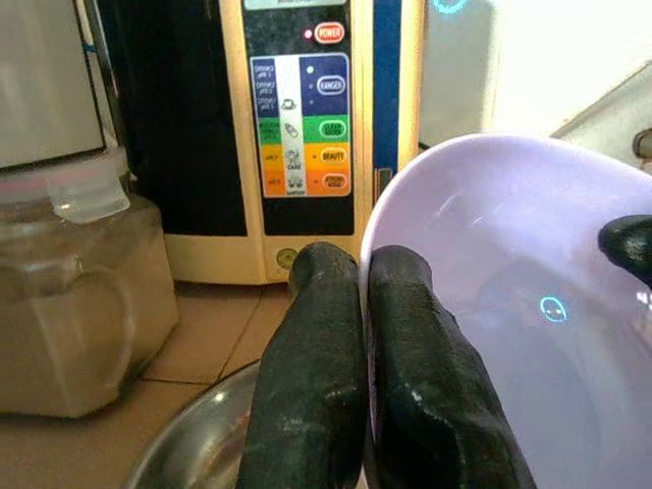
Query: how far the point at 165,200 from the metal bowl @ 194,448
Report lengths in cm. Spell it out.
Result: twenty centimetres
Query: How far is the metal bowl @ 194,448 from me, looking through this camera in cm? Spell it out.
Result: nineteen centimetres
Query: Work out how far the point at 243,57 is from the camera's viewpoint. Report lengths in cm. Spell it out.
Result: twenty-eight centimetres
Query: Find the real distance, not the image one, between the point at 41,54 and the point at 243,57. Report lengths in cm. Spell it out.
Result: twelve centimetres
